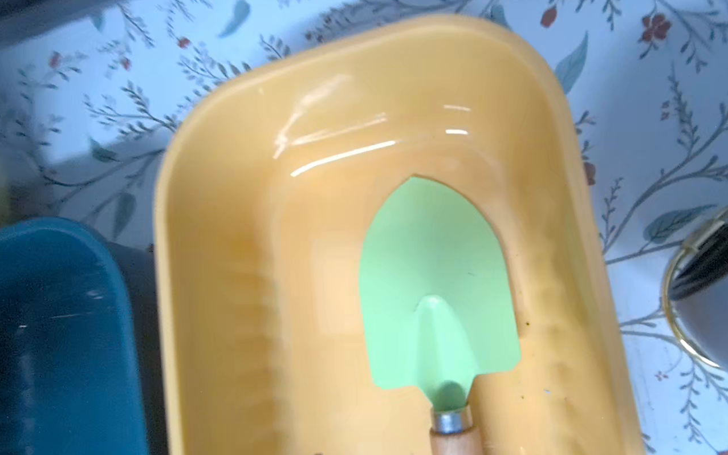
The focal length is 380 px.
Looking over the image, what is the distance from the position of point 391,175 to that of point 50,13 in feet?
0.91

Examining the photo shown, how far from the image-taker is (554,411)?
16.2 cm

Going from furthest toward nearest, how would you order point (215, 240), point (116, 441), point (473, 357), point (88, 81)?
1. point (88, 81)
2. point (116, 441)
3. point (215, 240)
4. point (473, 357)

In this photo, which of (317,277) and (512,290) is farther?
(317,277)

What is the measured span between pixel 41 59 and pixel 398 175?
0.889 ft

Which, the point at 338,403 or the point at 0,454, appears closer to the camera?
the point at 338,403

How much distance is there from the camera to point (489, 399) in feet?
0.57

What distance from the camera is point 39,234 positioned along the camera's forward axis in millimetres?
193

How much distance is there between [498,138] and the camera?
186mm

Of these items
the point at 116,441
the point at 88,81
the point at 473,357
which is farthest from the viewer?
the point at 88,81

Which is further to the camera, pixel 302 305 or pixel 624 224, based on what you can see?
pixel 302 305

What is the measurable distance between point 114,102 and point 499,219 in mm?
255

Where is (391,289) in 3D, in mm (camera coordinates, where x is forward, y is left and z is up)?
(186, -14, -29)

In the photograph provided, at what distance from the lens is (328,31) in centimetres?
23.8

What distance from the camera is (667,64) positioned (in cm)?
17.9

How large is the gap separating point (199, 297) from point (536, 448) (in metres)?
0.17

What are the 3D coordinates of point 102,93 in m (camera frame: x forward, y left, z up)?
(0.280, 0.170, 0.080)

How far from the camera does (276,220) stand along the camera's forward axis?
0.724 ft

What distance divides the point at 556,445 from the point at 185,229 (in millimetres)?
190

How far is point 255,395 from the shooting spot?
195 millimetres

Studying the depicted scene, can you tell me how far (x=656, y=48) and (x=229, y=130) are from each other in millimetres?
206

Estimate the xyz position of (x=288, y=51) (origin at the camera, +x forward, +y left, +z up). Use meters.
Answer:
(0.244, 0.043, 0.096)

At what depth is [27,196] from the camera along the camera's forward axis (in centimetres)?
27.9
